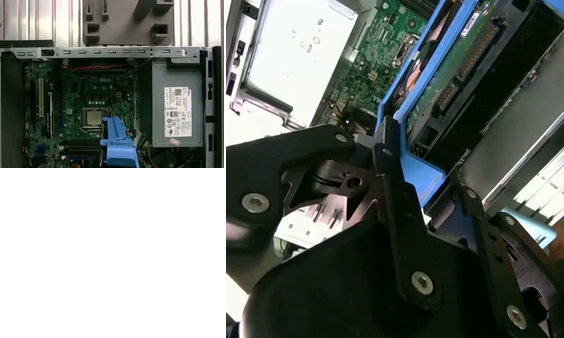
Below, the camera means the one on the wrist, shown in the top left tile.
**Question:** What distance is the grey power supply box near (x=178, y=103) from the camera at, in cm?
**Answer:** Approximately 31.9 centimeters

**Question:** At what distance from the camera does the spot at (x=147, y=55) appear, in cm?
**Answer:** Approximately 30.6 centimeters

**Question:** Estimate the distance that separates the grey power supply box near (x=178, y=103) and the blue carrier near (x=119, y=152). Measure in cm.
**Answer:** Approximately 21.2 centimeters

**Question:** What is the direct line distance between the spot at (x=19, y=110) and the spot at (x=108, y=10), in cm?
**Answer:** Approximately 29.2 centimeters

**Question:** From the camera, how far is the blue carrier near (x=119, y=152), in cm?
**Answer:** Approximately 13.2 centimeters

**Question:** Find the distance between the spot at (x=108, y=10) and the camera. Measure in cm.
**Answer:** Approximately 46.6 centimeters

